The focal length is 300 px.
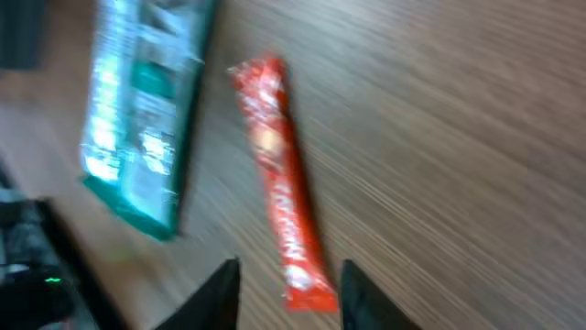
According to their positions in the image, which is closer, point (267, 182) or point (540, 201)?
point (540, 201)

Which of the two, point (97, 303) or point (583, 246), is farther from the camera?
point (97, 303)

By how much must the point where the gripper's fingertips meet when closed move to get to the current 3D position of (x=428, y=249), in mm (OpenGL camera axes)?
(67, -7, -49)

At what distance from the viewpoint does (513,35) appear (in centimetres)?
11.8

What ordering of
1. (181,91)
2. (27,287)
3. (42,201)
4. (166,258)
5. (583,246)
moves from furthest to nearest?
(42,201)
(27,287)
(166,258)
(181,91)
(583,246)

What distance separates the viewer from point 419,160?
0.465ft

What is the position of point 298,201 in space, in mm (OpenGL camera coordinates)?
(5, -22, -175)

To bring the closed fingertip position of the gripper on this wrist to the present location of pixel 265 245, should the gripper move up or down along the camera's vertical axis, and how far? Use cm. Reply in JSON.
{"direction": "down", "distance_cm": 2.0}

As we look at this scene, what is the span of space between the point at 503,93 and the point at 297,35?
108 mm

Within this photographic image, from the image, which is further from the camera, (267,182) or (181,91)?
(181,91)

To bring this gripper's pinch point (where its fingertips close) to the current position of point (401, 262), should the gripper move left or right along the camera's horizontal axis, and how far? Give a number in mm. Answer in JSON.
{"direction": "right", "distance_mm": 57}

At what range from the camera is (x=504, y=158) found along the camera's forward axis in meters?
0.12

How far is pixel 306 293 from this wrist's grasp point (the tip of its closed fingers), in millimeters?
96

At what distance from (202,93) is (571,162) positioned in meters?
0.21

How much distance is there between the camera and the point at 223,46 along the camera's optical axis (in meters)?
0.20

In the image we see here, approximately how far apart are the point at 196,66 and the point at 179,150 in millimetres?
65

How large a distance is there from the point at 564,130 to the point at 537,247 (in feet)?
0.16

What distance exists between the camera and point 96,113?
283mm

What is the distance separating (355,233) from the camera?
0.16 metres

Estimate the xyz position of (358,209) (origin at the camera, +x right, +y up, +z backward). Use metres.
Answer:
(0.037, -0.025, -0.161)

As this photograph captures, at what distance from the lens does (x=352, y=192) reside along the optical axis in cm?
16.2

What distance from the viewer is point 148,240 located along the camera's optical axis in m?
0.28

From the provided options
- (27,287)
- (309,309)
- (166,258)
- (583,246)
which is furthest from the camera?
(27,287)

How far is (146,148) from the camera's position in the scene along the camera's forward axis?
24.2 centimetres

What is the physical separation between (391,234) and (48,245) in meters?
0.41

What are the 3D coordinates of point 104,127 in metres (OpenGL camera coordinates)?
(-0.174, 0.034, -0.276)
